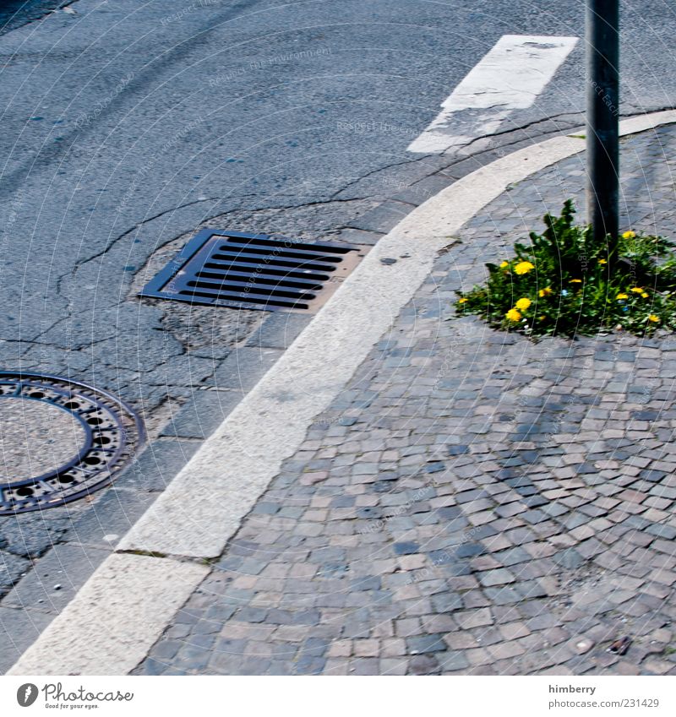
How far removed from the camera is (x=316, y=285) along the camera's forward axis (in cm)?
573

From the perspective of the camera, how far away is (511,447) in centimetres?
409

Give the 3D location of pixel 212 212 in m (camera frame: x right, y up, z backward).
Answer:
(-0.78, 0.91, -6.49)

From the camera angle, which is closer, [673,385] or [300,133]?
[673,385]

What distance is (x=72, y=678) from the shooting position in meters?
3.25

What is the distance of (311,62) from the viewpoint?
871 cm

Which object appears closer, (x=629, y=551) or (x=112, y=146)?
(x=629, y=551)

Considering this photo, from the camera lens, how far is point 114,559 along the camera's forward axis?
3785 millimetres

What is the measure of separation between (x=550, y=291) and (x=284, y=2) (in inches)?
250

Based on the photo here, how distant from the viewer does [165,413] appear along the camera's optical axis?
4711 mm

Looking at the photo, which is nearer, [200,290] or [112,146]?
[200,290]

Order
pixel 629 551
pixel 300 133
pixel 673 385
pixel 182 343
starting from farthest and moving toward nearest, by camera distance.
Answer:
pixel 300 133
pixel 182 343
pixel 673 385
pixel 629 551

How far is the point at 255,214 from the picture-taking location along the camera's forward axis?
253 inches

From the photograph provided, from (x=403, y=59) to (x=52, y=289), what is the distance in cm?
412

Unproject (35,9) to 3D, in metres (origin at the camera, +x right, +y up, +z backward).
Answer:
(-3.05, 3.51, -10.54)

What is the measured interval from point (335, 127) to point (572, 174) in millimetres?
1847

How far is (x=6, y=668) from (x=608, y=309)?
120 inches

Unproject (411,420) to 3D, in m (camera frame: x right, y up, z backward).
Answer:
(0.31, -0.26, -4.36)

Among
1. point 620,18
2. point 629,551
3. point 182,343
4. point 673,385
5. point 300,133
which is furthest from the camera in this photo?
point 620,18

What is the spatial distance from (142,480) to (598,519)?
5.99 feet

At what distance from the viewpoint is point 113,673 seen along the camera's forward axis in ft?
10.7

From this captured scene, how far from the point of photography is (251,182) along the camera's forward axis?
6801 mm

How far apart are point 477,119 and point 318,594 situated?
191 inches
